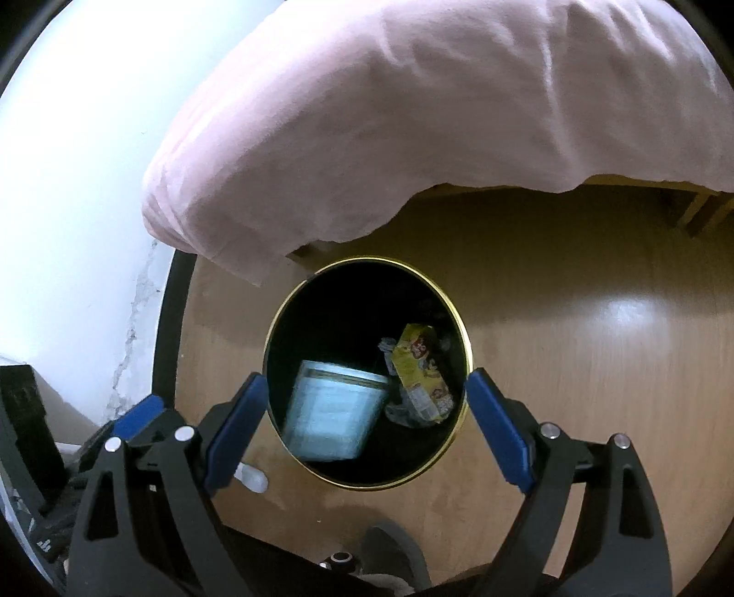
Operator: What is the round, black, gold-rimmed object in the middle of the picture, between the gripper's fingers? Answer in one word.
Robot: Bin
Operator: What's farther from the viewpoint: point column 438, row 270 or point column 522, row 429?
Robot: point column 438, row 270
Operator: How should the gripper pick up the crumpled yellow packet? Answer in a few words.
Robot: Reach in from above and pinch it gently.
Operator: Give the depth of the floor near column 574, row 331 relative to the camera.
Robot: 0.387m
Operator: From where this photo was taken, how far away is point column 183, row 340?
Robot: 0.895m
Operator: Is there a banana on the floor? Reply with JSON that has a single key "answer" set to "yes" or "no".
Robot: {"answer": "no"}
